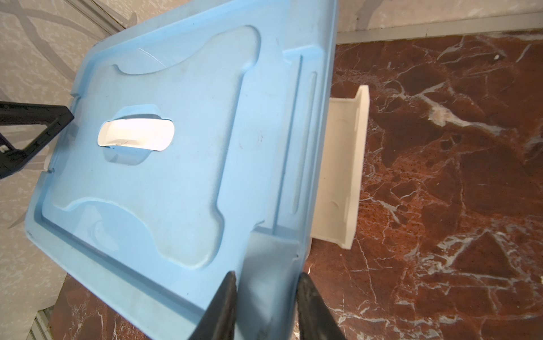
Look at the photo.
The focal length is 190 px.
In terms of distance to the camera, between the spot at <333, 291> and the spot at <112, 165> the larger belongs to the spot at <333, 291>.
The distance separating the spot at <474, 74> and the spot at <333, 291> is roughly 11 inches.
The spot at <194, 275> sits 5 inches from the camera.
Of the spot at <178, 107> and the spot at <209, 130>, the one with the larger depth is the spot at <178, 107>.
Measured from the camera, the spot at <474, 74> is 9 inches away.
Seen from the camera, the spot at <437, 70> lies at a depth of 9 inches.
